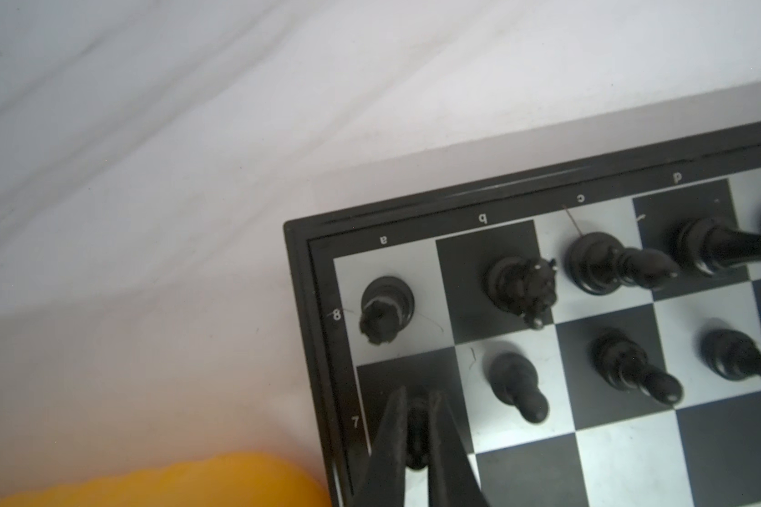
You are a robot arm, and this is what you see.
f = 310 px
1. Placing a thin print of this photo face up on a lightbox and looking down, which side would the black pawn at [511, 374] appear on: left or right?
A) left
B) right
B) right
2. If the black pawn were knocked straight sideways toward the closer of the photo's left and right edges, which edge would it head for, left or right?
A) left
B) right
B) right
